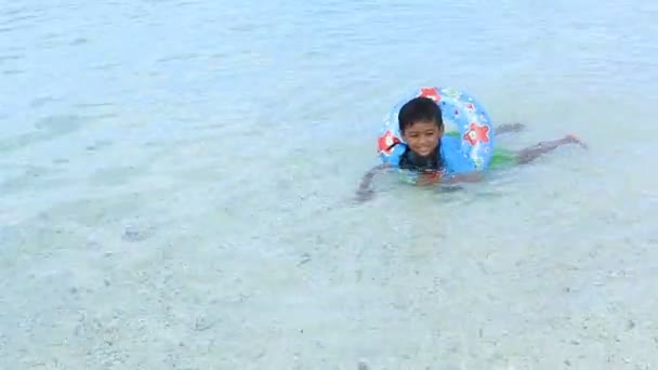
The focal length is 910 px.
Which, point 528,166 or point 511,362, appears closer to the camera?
point 511,362

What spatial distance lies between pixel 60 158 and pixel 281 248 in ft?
6.22

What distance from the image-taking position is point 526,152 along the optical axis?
206 inches

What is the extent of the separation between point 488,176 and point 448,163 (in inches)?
9.1

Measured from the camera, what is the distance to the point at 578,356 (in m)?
3.28

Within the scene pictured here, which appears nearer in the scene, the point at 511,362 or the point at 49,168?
the point at 511,362

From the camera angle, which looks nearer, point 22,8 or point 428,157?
point 428,157

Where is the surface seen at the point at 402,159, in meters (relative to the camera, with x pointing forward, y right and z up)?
(5.04, 0.41, 0.14)

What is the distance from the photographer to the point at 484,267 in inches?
156

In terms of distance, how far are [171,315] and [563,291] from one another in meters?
1.61

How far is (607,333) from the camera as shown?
3.40 meters

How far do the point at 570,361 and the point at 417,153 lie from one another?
77.5 inches

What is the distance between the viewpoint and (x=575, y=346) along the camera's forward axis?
3.33 meters

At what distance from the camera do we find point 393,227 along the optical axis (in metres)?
4.45

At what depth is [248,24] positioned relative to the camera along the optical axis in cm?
893

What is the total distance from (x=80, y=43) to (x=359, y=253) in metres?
5.16

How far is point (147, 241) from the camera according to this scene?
437 cm

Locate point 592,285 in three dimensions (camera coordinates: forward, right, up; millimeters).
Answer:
(3760, 1094, -416)

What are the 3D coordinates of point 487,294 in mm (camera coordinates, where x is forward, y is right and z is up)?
(3730, 653, -452)

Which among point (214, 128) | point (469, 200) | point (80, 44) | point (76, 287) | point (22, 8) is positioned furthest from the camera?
point (22, 8)

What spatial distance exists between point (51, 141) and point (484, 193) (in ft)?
9.14

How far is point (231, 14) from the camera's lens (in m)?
9.38

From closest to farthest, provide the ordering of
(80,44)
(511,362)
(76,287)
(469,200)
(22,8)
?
(511,362), (76,287), (469,200), (80,44), (22,8)
